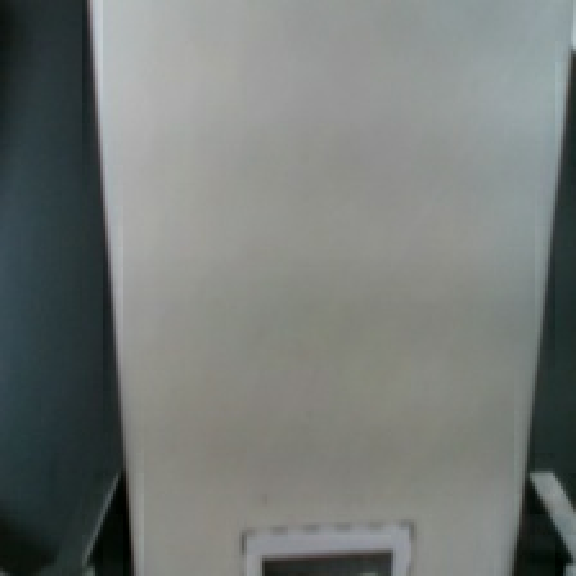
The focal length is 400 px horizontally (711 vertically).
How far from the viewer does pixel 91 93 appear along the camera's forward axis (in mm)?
190

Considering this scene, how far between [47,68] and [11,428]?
108mm

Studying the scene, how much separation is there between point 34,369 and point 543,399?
0.277 metres

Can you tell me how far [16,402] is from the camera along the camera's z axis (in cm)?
21.2

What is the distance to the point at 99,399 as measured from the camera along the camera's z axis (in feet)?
0.706

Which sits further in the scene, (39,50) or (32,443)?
(32,443)

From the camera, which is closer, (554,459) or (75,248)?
(75,248)

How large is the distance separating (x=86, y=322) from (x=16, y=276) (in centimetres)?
3.5

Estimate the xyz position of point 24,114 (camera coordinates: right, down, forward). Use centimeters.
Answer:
(-12.4, -4.4, 18.9)

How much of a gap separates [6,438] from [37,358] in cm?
3.2

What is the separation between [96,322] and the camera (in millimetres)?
209

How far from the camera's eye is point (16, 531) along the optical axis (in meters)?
0.223

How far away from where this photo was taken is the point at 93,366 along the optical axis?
0.212 metres

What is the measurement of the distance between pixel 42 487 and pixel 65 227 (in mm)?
84

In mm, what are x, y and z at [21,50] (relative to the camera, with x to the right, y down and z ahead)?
(-123, -60, 184)

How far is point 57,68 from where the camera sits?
0.187m

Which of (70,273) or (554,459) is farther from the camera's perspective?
(554,459)

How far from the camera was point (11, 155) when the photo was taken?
7.54 inches

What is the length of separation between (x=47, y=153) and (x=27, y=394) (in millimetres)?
73

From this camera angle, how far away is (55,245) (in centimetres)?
20.1

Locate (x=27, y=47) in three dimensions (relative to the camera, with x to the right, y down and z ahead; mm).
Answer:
(-120, -60, 184)
